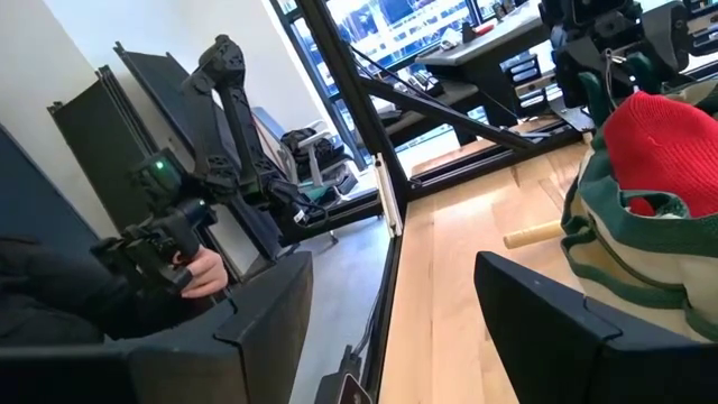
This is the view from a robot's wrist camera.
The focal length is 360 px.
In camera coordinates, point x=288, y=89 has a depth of 3.281 metres.
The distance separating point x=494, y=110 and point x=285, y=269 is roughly 0.994 metres.
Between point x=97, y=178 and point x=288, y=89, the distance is 1.657 metres.
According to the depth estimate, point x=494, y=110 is 0.976 metres from the camera.
